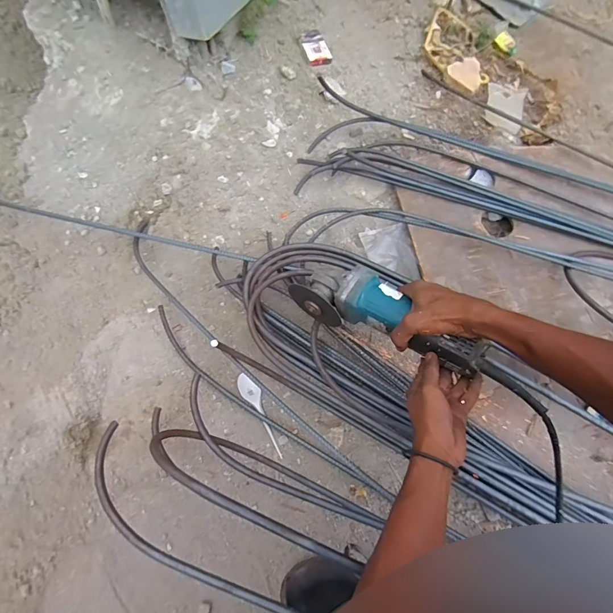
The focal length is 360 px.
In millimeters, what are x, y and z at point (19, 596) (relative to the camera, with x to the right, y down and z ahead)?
(-416, 419, 522)

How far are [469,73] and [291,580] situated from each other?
1121mm

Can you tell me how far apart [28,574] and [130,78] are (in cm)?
91.2

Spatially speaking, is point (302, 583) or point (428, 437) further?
point (302, 583)

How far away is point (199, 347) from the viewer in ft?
2.131

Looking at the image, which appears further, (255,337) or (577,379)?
(255,337)

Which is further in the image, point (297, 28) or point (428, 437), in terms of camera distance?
point (297, 28)

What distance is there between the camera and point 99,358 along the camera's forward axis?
2.151ft

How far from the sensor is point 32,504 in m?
0.571

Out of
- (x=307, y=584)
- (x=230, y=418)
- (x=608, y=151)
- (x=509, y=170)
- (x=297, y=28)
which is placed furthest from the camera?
(x=297, y=28)

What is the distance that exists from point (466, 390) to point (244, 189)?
554mm

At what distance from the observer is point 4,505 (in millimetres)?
578

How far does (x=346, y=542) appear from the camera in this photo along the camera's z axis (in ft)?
1.703

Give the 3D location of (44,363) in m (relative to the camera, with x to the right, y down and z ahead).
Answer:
(-0.485, 0.105, 0.667)

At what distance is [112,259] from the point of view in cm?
70.2

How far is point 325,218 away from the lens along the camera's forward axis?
0.714 metres

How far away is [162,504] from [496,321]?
54.8 cm

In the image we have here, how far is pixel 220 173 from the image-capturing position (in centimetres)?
73.8

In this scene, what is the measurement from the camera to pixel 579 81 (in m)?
0.937

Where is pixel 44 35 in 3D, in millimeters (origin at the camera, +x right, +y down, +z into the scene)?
(-585, -605, 806)

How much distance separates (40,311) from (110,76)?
516 millimetres

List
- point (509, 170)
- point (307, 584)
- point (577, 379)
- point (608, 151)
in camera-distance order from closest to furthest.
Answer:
point (577, 379)
point (307, 584)
point (509, 170)
point (608, 151)

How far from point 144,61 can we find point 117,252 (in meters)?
0.422
